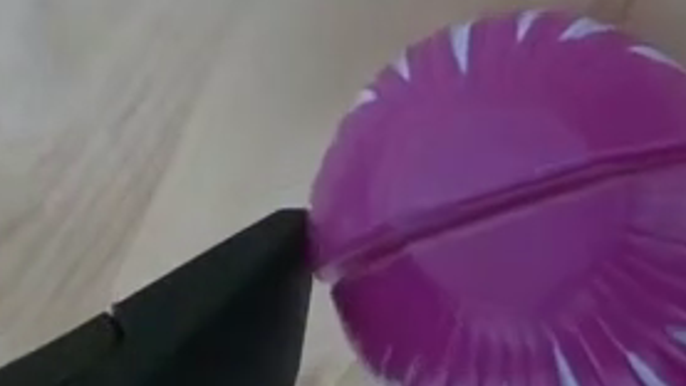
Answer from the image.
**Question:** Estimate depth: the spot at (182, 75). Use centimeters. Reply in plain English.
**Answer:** Approximately 13.7 cm.

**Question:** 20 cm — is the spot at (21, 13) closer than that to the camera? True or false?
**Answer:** True.

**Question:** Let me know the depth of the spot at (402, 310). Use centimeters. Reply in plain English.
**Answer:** Around 9.5 cm.

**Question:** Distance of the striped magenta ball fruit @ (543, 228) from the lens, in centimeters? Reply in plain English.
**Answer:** I'd say 8.8 cm.

